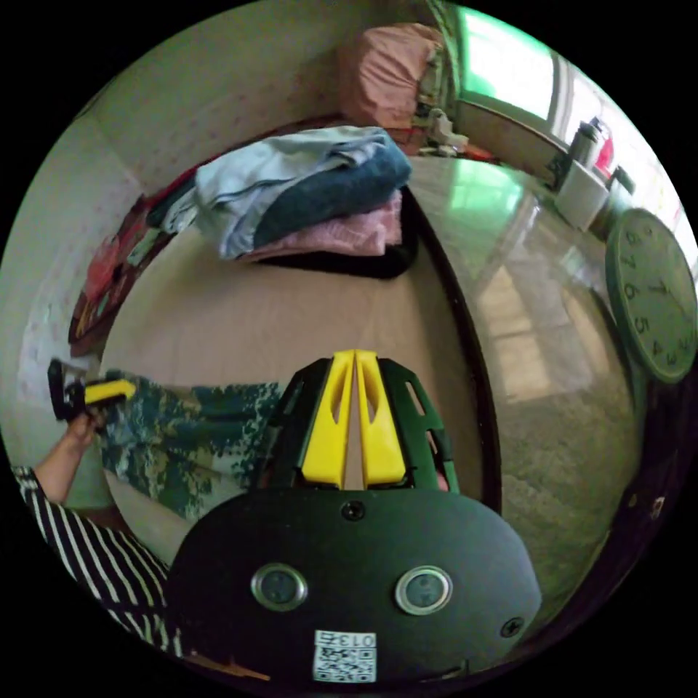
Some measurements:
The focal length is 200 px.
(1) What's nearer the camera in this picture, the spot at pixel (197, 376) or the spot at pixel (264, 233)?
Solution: the spot at pixel (264, 233)
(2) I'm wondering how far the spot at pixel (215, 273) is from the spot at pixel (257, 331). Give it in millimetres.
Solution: approximately 219 millimeters
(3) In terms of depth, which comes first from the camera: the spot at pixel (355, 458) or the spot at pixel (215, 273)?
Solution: the spot at pixel (355, 458)
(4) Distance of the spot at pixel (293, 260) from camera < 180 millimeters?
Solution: no
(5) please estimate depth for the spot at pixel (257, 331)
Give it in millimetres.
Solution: approximately 312 millimeters
